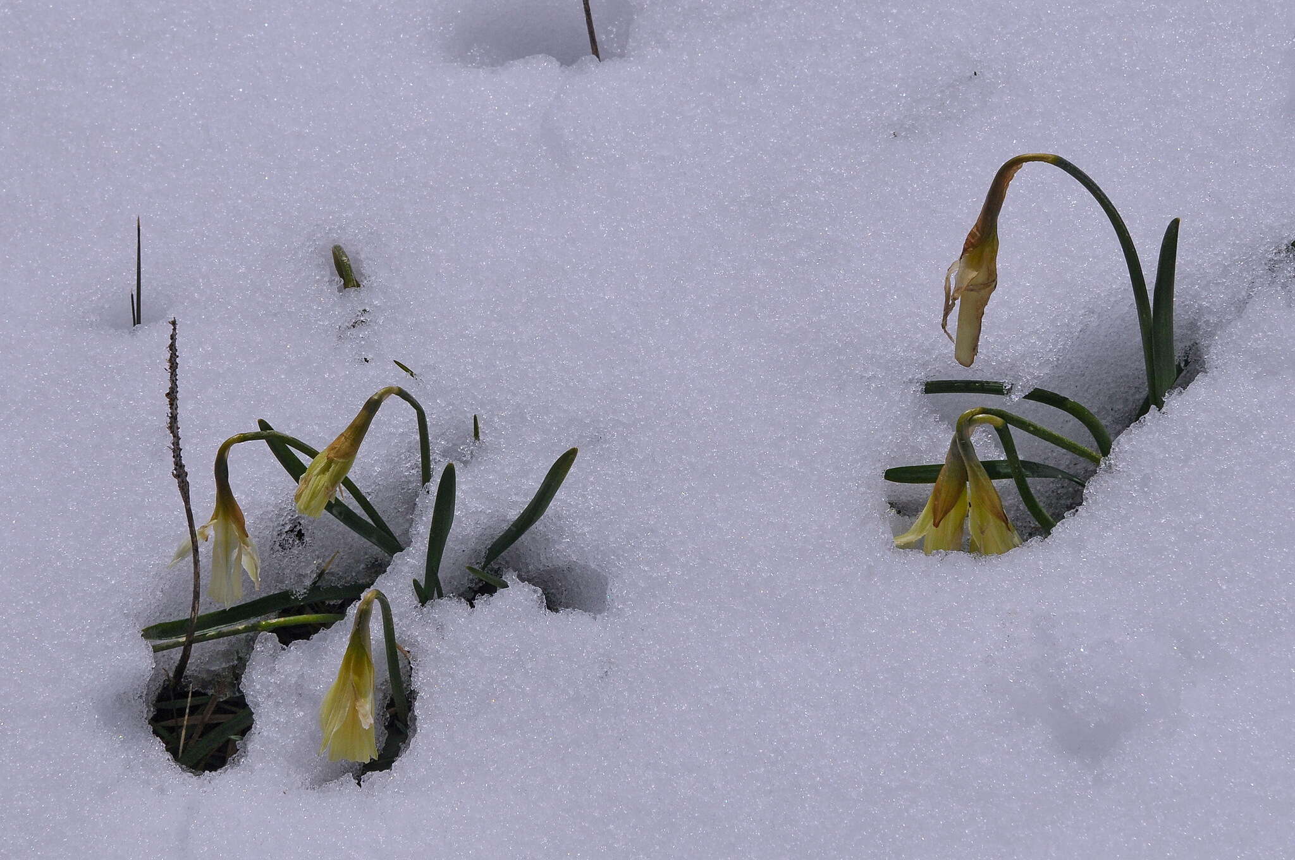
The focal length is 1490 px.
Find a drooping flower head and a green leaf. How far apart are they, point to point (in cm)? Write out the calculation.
Drooping flower head: pixel (979, 264), depth ≈ 43.2 cm
Green leaf: pixel (257, 609), depth ≈ 47.5 cm
Offset in the image plane ≈ 24.5 cm
Depth offset = 47.5 - 43.2 = 4.3 cm
Straight-line distance = √(offset in the image plane² + depth offset²) = √(24.5² + 4.3²) = 24.9 cm
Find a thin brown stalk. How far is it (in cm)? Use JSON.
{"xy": [186, 504], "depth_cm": 41.9}
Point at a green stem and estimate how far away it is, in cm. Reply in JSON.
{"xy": [1125, 249], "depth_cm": 45.3}
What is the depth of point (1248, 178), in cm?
50.6
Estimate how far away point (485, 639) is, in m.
0.45
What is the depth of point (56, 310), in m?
0.54
